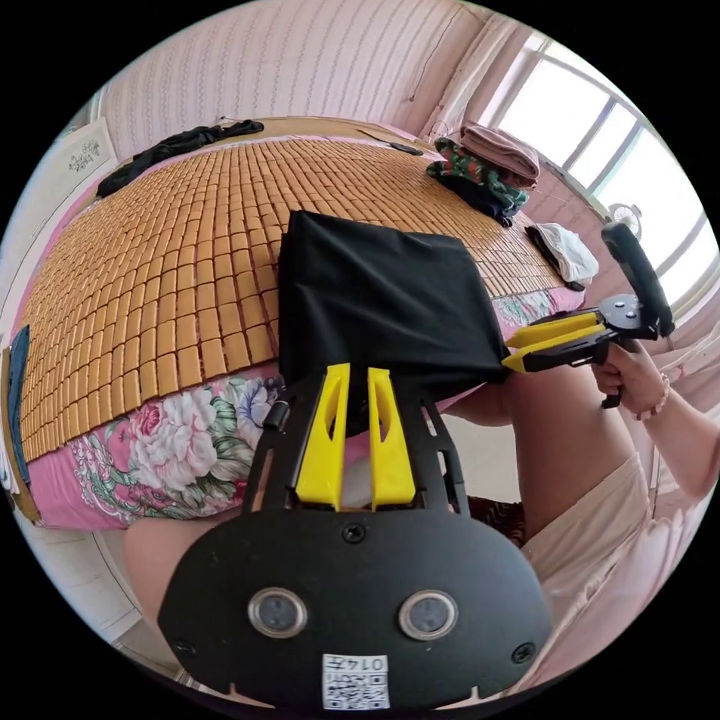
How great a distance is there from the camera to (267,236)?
27.1cm

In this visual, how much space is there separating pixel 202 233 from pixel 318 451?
1.233ft

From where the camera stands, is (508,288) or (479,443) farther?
(479,443)

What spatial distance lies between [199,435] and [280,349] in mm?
116

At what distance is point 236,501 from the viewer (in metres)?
0.167

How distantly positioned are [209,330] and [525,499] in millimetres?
492

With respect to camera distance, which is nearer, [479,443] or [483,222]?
[483,222]

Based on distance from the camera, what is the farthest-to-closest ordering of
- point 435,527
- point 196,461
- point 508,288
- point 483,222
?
point 483,222
point 508,288
point 196,461
point 435,527

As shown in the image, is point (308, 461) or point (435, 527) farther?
point (308, 461)

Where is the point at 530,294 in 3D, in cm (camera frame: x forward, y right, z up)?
(41.3, 42.2, 16.6)

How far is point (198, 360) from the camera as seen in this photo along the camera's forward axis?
0.599 ft

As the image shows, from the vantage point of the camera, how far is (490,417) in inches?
17.99

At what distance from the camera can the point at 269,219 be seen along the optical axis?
290 mm

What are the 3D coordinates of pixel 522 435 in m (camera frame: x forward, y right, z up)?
(0.298, 0.288, -0.132)

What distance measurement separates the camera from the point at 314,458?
70 millimetres

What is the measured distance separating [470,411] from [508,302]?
0.993ft

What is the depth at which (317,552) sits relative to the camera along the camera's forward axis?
1.55 inches

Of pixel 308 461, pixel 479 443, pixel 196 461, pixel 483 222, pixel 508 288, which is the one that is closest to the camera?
pixel 308 461

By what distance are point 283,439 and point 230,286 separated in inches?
9.19

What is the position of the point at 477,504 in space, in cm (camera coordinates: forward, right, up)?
(32.0, 22.8, -28.0)

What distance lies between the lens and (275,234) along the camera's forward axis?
0.275 meters

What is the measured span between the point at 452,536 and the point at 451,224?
1.879 feet

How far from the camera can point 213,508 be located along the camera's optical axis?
0.157 meters
